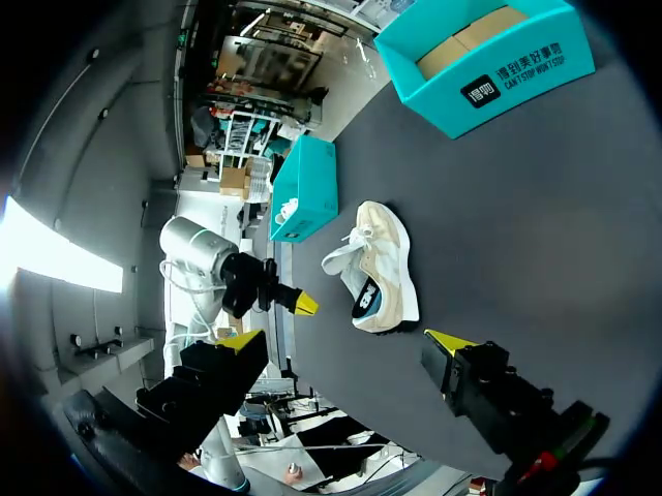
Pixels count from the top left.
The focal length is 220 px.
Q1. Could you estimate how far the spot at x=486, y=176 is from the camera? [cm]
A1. 28.4 centimeters.

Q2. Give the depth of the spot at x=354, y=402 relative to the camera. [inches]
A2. 21.6 inches.

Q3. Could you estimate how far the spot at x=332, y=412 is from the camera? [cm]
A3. 198.9 centimeters.

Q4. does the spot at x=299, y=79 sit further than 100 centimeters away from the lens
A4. Yes.

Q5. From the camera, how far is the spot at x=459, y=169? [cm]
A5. 32.9 centimeters.

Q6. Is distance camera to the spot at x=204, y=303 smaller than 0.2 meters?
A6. No.

